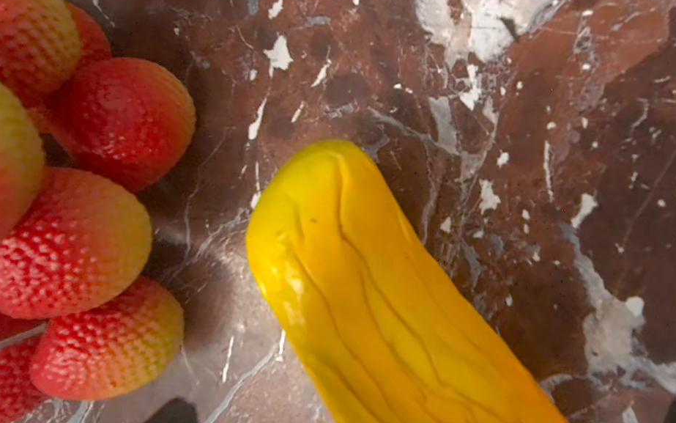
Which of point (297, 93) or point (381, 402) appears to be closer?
point (381, 402)

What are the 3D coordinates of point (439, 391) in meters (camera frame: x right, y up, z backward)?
(0.025, -0.039, -0.122)

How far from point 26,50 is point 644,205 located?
16.8 cm

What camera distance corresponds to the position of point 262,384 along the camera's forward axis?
7.23 inches

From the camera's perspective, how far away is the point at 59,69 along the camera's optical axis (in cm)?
14.4

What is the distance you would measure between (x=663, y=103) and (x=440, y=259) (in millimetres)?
79

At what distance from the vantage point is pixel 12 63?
5.27 inches

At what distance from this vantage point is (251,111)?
0.17 metres

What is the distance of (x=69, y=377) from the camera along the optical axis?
16.4 centimetres

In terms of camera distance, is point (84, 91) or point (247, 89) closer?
point (84, 91)

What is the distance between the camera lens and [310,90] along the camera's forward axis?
0.17m

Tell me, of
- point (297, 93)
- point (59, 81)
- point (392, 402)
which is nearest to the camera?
point (392, 402)

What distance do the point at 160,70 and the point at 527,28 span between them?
117 mm

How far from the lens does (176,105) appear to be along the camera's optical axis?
16.6 cm

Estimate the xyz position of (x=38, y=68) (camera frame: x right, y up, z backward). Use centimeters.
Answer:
(-7.5, 3.5, -13.8)

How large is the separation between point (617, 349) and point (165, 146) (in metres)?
0.15

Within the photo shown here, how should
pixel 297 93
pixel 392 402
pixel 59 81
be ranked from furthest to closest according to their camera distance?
pixel 297 93, pixel 59 81, pixel 392 402

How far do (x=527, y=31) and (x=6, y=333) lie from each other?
0.594ft

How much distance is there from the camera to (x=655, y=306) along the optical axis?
134mm

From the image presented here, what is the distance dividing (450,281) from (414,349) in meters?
0.02

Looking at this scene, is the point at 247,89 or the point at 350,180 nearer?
the point at 350,180

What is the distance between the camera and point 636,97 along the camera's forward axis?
128mm

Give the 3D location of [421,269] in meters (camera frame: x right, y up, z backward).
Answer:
(0.023, -0.014, -0.133)
